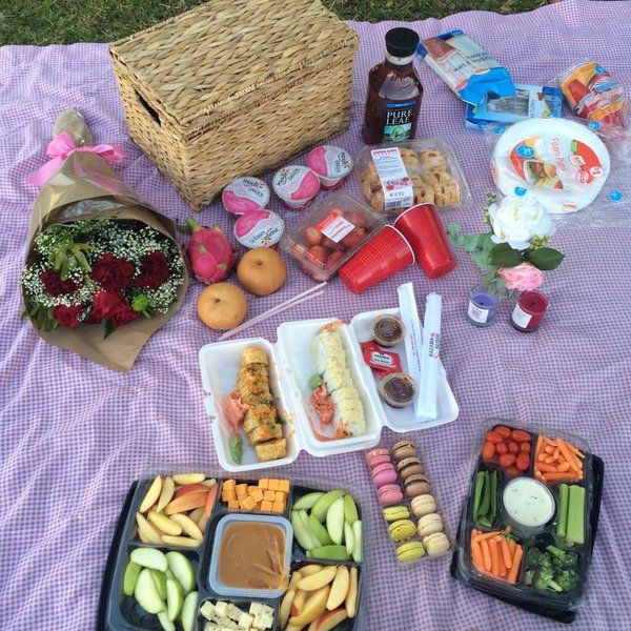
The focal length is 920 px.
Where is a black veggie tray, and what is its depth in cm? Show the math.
Location: (529, 518)
Edges: (529, 609), (531, 428)
Span in the image = √((531 - 529)² + (609 - 428)²) = 181 px
Physical span ≈ 27.4 cm
Distance from the camera = focal length × physical span / span in the image = 920 × 27.4 / 181 = 139.3 cm
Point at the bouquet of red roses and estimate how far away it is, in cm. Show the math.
Location: (97, 255)
Edges: (65, 112), (122, 368)
Span in the image = √((122 - 65)² + (368 - 112)²) = 262 px
Physical span ≈ 45.1 cm
Distance from the camera = focal length × physical span / span in the image = 920 × 45.1 / 262 = 158.4 cm
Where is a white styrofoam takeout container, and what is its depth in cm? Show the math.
Location: (298, 393)
Edges: (205, 389), (453, 398)
Span in the image = √((453 - 205)² + (398 - 389)²) = 248 px
Physical span ≈ 41.2 cm
Distance from the camera = focal length × physical span / span in the image = 920 × 41.2 / 248 = 152.8 cm
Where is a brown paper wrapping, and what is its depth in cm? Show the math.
Location: (87, 202)
Edges: (73, 109), (121, 370)
Span in the image = √((121 - 73)² + (370 - 109)²) = 265 px
Physical span ≈ 45.6 cm
Distance from the camera = focal length × physical span / span in the image = 920 × 45.6 / 265 = 158.3 cm
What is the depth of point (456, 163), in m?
1.82
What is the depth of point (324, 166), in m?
1.77
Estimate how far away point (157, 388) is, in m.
1.58
